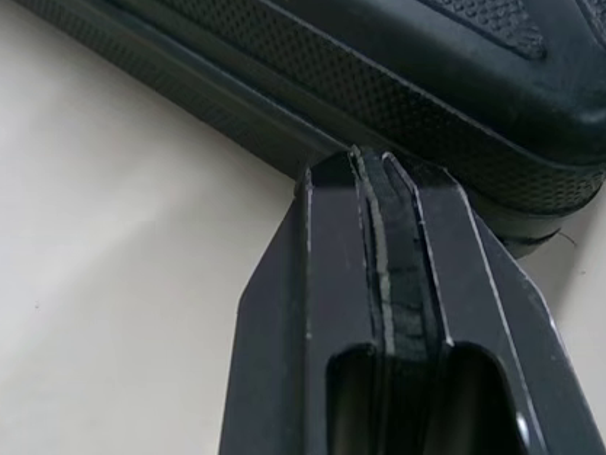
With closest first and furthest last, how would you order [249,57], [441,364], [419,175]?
[441,364]
[419,175]
[249,57]

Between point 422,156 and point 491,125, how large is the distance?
0.02 m

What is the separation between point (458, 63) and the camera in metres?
0.09

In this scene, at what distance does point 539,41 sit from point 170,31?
0.262ft

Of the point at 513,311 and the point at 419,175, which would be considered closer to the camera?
the point at 513,311

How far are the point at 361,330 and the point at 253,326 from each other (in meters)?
0.01

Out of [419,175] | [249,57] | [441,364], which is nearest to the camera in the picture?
[441,364]

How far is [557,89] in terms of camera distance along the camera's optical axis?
0.289 feet

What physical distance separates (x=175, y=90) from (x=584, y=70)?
9.6 cm

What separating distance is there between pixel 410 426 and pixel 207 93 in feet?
0.32

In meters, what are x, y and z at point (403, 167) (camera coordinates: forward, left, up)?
(0.084, -0.015, 0.009)

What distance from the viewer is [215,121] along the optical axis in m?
0.14

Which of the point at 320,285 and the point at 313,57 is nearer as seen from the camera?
the point at 320,285

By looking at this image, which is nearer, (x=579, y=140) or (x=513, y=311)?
(x=513, y=311)

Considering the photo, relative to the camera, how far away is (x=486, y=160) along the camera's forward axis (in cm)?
9.6

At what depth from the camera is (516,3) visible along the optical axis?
0.09 m

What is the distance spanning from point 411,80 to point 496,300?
0.156 feet

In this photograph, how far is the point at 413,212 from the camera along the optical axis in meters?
0.07

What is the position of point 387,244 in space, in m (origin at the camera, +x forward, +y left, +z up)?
(0.065, -0.010, -0.002)

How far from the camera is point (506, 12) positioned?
0.09 meters

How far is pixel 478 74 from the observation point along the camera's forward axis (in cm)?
9.0

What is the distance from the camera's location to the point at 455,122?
0.310 feet

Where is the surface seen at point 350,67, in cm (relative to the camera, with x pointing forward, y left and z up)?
(10.0, -0.9, 2.9)
